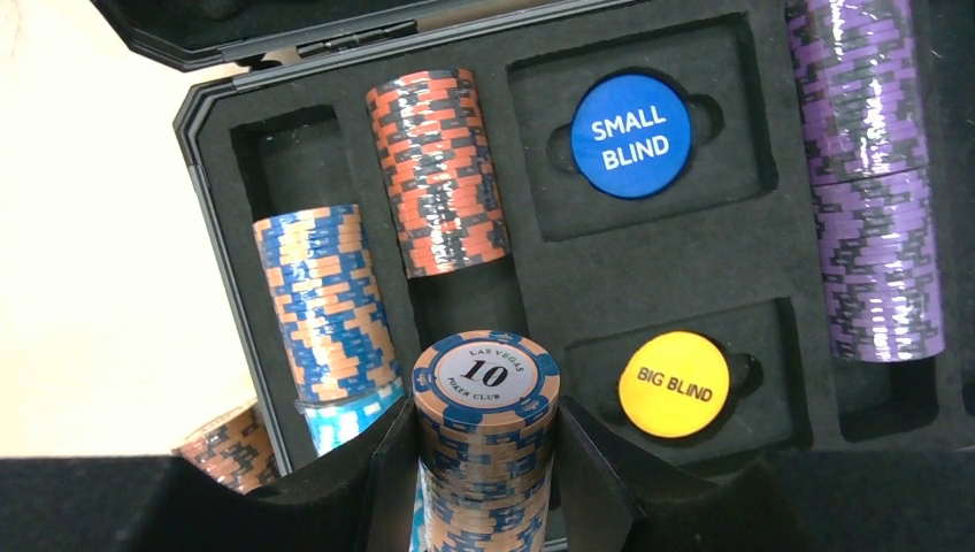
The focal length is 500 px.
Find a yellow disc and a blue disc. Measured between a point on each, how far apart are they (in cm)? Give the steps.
Yellow disc: pixel (674, 383), depth ≈ 21.5 cm
Blue disc: pixel (630, 136), depth ≈ 20.0 cm
Offset in the image plane ≈ 10.5 cm
Depth offset = 21.5 − 20.0 = 1.5 cm
Straight-line distance = √(offset in the image plane² + depth offset²) = √(10.5² + 1.5²) = 10.6 cm
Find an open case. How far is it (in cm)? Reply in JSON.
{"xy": [213, 127], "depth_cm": 18.0}
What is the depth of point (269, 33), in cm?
17.2
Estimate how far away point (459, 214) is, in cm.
16.9
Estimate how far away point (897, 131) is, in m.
0.168
